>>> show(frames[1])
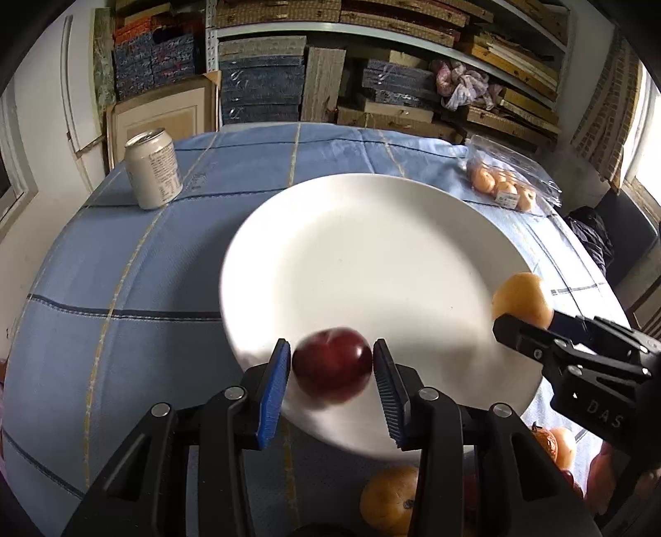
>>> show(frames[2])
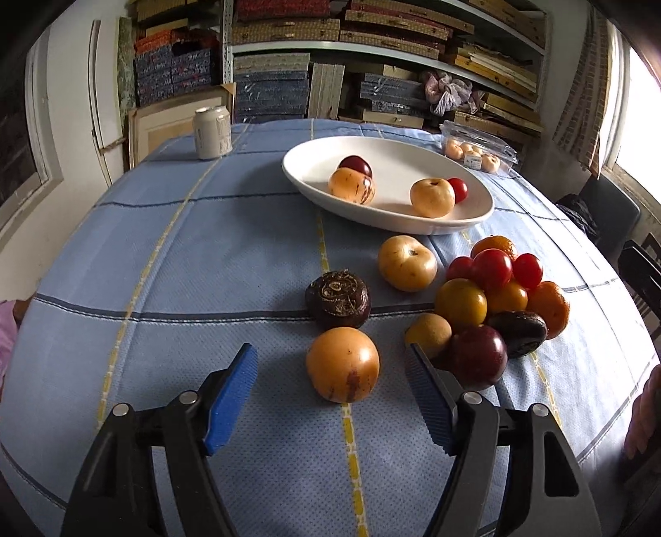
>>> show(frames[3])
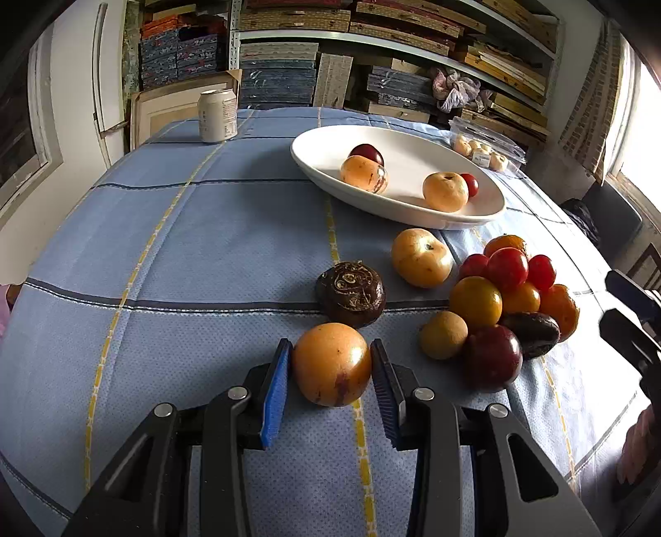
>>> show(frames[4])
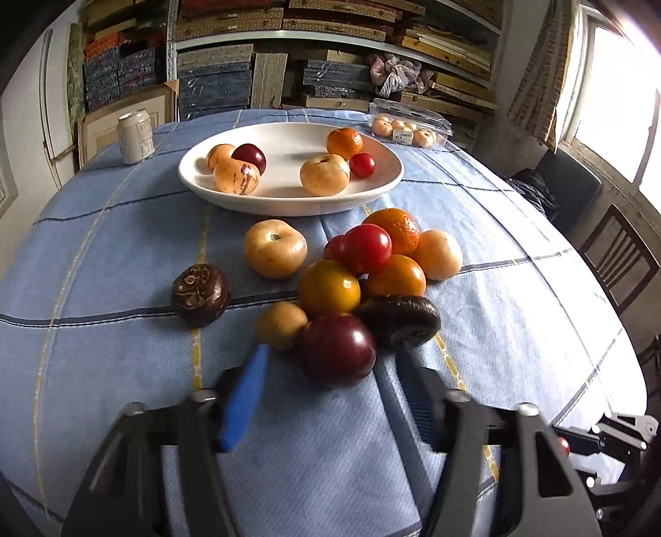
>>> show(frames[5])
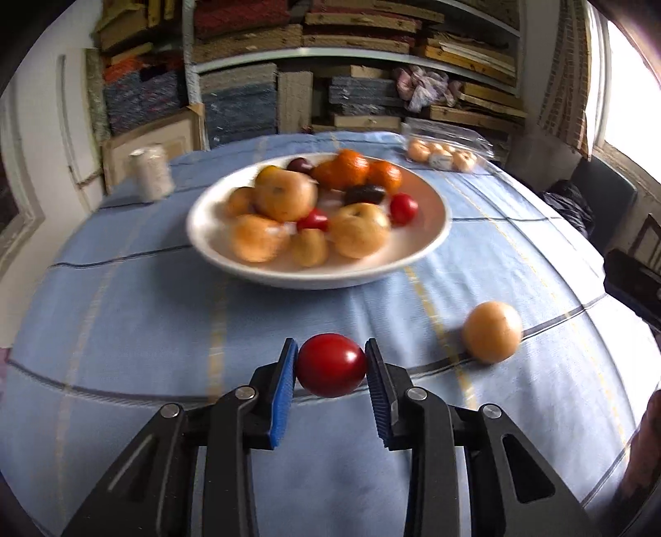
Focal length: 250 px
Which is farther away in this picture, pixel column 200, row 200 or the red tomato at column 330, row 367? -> Pixel column 200, row 200, by depth.
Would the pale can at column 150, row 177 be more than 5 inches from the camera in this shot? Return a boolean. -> True
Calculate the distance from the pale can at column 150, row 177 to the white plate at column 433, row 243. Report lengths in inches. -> That's roughly 15.6 inches.
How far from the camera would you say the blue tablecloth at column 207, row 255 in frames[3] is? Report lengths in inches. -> Maybe 6.9 inches.
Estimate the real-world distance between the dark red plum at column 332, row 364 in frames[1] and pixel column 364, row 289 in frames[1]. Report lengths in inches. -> Roughly 3.9 inches.
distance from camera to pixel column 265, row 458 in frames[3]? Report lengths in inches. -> Roughly 3.7 inches from the viewpoint.
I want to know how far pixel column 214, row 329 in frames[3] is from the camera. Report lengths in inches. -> Around 5.4 inches.
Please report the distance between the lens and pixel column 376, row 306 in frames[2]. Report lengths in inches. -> 6.9 inches from the camera.
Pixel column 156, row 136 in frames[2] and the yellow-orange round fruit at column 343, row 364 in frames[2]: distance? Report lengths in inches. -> Straight line: 58.7 inches.
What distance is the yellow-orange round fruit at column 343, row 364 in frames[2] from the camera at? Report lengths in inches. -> Roughly 4.6 inches.
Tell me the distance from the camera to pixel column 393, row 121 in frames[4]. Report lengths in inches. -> Its depth is about 18.2 inches.
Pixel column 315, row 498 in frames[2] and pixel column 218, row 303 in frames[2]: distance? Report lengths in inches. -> Around 5.4 inches.
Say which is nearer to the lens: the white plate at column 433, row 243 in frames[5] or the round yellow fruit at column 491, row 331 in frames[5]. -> Pretty sure it's the round yellow fruit.
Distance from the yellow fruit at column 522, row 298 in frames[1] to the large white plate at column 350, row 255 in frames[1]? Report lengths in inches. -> ~5.5 inches
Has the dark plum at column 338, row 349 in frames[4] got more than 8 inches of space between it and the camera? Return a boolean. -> False
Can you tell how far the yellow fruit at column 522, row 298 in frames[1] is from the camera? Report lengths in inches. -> The depth is 4.8 inches.
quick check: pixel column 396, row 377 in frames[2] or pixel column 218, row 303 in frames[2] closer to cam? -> Pixel column 396, row 377 in frames[2] is the nearer one.
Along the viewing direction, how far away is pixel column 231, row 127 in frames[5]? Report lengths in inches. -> The depth is 42.2 inches.
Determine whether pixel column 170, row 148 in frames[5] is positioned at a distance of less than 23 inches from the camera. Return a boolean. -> False
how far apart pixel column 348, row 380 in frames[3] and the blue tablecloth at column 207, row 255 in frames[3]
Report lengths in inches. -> ~5.5 inches
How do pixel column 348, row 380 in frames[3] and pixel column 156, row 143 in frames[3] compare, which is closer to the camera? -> Pixel column 348, row 380 in frames[3].
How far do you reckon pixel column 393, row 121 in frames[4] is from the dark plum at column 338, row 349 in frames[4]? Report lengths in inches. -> Approximately 20.8 inches.
